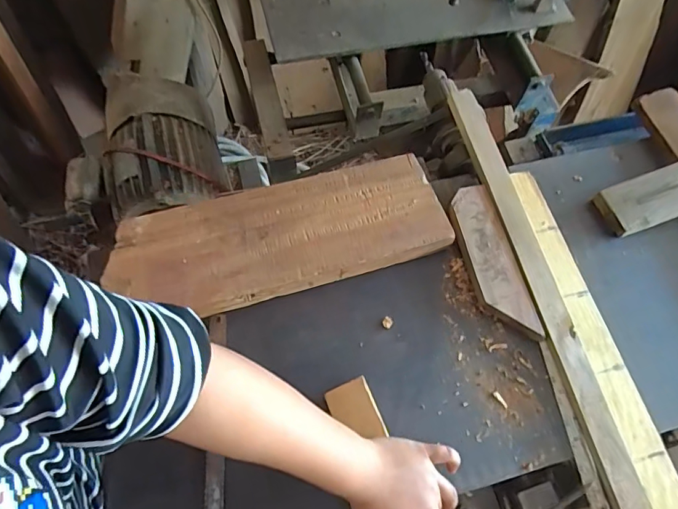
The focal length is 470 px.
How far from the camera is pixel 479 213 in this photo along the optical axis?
64.0cm

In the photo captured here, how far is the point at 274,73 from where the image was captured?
3.400 ft

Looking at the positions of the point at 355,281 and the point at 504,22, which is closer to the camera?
the point at 355,281

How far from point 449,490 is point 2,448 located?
415 mm

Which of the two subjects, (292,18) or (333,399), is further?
(292,18)

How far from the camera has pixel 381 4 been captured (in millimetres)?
932

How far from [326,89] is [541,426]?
2.482 ft

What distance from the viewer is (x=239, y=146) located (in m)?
1.647

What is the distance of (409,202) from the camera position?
2.050 feet

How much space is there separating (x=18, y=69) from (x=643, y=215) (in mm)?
1527

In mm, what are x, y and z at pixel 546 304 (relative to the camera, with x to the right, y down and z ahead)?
(263, 64, 583)

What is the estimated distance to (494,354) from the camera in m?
0.583

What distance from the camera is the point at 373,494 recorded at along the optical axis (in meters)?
0.449

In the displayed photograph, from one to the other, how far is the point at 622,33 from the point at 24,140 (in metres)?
1.794

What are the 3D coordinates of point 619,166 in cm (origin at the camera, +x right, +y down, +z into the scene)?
(43.8, -13.7, 71.5)

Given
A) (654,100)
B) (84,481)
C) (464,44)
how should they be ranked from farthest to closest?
(464,44), (654,100), (84,481)

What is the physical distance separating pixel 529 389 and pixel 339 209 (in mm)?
328

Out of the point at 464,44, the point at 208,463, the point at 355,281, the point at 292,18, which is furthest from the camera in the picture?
the point at 464,44

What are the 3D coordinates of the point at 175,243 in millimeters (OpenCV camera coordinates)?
(-202, -14, 590)

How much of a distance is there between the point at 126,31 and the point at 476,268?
1.102 metres

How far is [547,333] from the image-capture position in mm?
570

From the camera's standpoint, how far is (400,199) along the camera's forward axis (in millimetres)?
627

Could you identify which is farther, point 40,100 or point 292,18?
point 40,100
